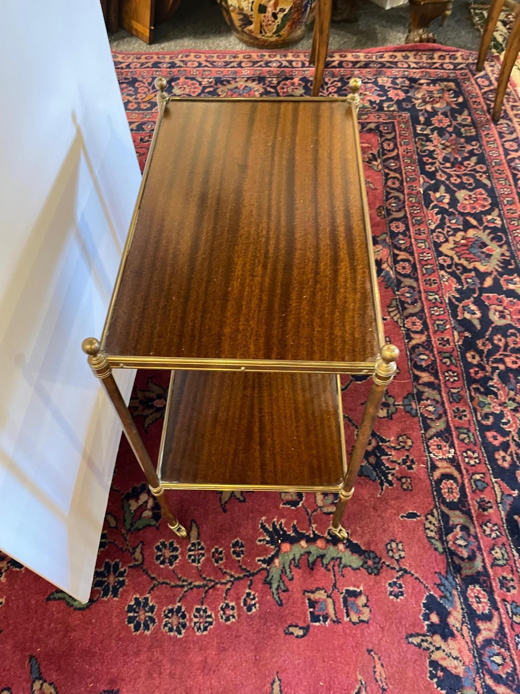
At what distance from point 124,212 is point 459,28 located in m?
1.85

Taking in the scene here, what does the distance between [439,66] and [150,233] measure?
1701mm

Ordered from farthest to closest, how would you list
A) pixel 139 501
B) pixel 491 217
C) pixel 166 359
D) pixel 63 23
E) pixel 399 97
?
pixel 399 97 → pixel 491 217 → pixel 139 501 → pixel 63 23 → pixel 166 359

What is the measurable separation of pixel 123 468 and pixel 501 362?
0.89 m

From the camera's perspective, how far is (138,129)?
167 cm

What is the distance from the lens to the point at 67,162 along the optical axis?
0.77 m

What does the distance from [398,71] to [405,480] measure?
1598 millimetres

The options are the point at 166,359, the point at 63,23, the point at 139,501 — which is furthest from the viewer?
the point at 139,501

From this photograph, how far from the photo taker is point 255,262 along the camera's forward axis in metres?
0.70

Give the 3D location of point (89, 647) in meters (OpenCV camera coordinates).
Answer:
(-0.29, 0.51, 0.84)

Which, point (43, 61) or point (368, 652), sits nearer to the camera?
point (43, 61)

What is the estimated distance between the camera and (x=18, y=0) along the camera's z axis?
0.61 meters

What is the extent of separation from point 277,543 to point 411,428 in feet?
1.25

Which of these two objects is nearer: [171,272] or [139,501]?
[171,272]

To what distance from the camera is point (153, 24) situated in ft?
6.66

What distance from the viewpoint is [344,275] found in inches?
26.5

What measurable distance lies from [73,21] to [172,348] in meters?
0.56

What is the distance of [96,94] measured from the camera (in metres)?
0.89

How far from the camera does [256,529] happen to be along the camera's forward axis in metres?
0.95

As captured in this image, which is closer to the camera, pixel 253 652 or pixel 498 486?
pixel 253 652

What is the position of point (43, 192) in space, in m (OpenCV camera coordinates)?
(-0.30, -0.22, 0.69)

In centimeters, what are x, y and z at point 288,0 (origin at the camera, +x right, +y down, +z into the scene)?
(11, -133, 191)

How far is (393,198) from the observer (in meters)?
1.50
